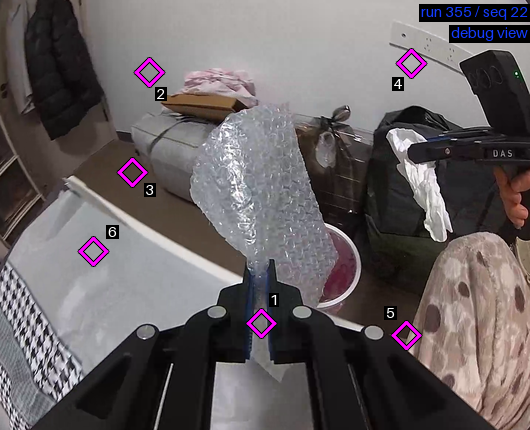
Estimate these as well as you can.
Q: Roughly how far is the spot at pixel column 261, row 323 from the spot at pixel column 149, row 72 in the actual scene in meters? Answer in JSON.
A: {"result_m": 1.386}
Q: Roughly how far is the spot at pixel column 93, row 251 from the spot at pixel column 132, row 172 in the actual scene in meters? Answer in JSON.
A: {"result_m": 1.169}
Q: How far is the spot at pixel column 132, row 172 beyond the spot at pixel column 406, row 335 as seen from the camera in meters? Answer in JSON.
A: {"result_m": 0.660}
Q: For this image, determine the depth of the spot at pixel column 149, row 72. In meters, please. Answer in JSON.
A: {"result_m": 0.973}
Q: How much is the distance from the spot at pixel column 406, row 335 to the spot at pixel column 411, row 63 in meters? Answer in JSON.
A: {"result_m": 0.951}
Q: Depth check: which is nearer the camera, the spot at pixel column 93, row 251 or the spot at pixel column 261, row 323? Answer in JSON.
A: {"result": "spot at pixel column 261, row 323"}
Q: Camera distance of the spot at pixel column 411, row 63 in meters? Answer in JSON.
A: {"result_m": 0.495}
